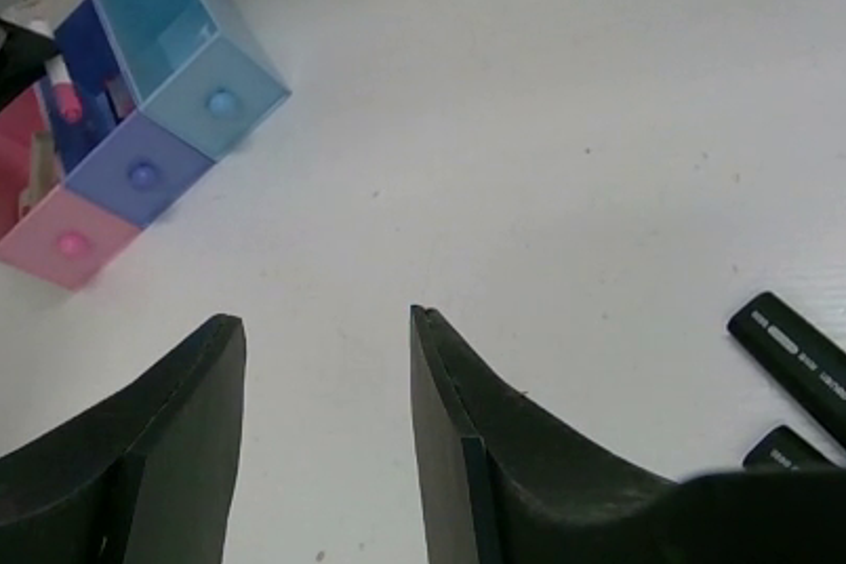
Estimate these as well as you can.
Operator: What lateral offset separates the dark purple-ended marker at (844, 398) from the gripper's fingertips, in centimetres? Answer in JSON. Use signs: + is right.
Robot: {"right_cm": 18.7}
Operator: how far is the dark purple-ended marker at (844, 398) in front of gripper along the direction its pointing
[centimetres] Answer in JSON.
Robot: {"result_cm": 6.4}
